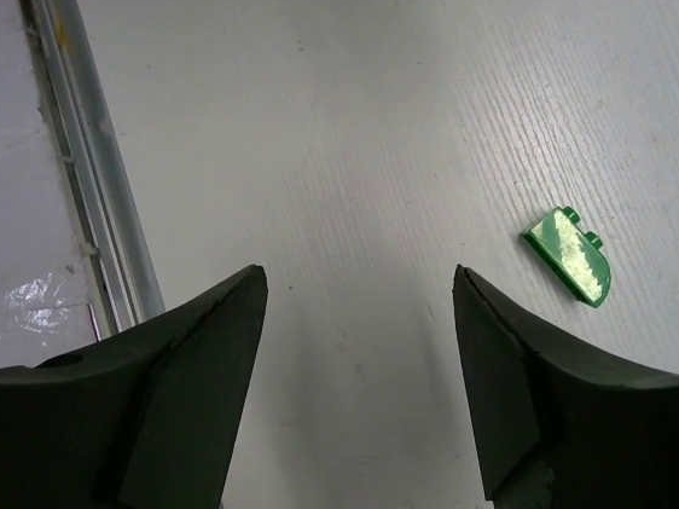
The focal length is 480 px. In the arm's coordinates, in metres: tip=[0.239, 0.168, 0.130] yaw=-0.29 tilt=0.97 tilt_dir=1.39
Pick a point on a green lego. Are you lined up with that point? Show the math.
Green lego: at (564, 248)
Where the gripper would land if lowered straight down: (400, 271)
Error right in the image ≈ 0.082 m
Error up in the image ≈ 0.012 m
Image right, in the arm's axes = (cos(yaw), sin(yaw)) = (cos(-0.29), sin(-0.29)) = (0.958, -0.286)
Image up, in the arm's axes = (-sin(yaw), cos(yaw)) = (0.286, 0.958)
Move = error right × image right + error up × image up = 0.082 × (0.958, -0.286) + 0.012 × (0.286, 0.958) = (0.082, -0.012) m
New position = tip + move = (0.239, 0.168) + (0.082, -0.012) = (0.321, 0.156) m
Length of the move = √(0.082² + (-0.012)²) = 0.083 m
Lined up (within 0.02 m)? 0.083 ≥ 0.02, so no
